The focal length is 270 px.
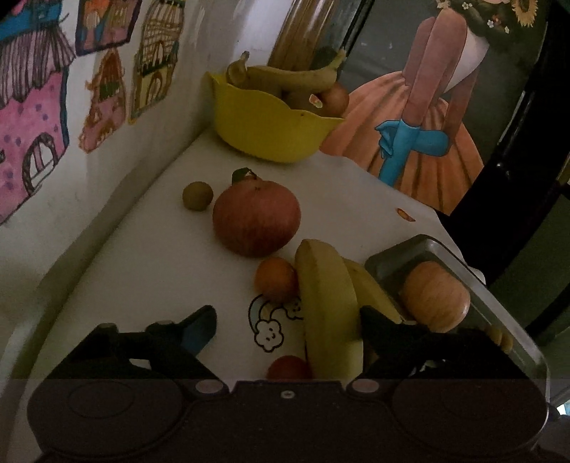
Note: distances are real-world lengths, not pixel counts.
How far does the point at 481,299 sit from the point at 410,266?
13.5 centimetres

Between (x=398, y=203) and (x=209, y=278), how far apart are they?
40.3cm

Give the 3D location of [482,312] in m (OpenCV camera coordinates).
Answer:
(0.265, 0.091, 0.283)

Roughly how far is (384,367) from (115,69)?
0.619ft

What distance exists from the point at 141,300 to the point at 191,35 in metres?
0.241

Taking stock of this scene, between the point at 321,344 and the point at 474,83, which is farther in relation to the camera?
the point at 474,83

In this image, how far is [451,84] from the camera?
567 millimetres

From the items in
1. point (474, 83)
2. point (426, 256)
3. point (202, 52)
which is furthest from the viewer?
point (474, 83)

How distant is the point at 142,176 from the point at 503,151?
1.060 metres

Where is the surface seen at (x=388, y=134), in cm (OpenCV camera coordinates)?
(29.5, -32.5, 69.3)

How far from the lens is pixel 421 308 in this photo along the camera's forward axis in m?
0.200

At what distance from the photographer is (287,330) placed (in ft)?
0.581

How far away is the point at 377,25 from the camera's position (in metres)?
0.487

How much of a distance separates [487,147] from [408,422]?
0.991 meters

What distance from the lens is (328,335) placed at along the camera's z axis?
0.450 ft

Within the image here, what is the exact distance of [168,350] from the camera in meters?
0.073

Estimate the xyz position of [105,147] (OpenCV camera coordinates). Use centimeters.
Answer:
(-11.2, -6.0, 12.7)

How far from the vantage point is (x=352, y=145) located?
2.376ft

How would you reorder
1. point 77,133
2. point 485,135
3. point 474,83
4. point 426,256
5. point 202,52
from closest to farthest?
point 77,133 → point 202,52 → point 426,256 → point 474,83 → point 485,135

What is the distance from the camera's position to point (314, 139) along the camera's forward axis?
1.124 feet

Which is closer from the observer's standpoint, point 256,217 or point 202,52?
point 256,217

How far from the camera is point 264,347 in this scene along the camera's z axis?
16.1 cm

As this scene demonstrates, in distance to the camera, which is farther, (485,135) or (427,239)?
(485,135)
